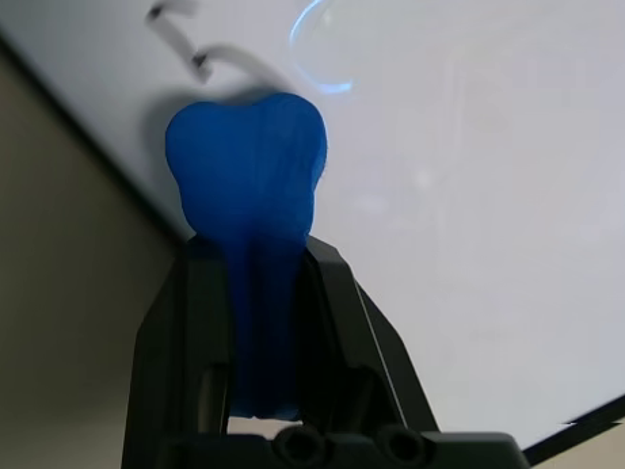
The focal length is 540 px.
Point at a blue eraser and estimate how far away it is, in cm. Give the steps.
Location: (247, 163)
Opposite edges: (246, 105), (246, 416)
Span in pixels = 416 - 105 = 311 px
Physical span ≈ 7.0 cm
Distance from the camera = focal length × physical span / span in pixels = 540 × 7.0 / 311 = 12.2 cm
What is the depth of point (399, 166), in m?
0.141
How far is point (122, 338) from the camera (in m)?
0.154
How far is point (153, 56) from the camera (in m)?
0.134
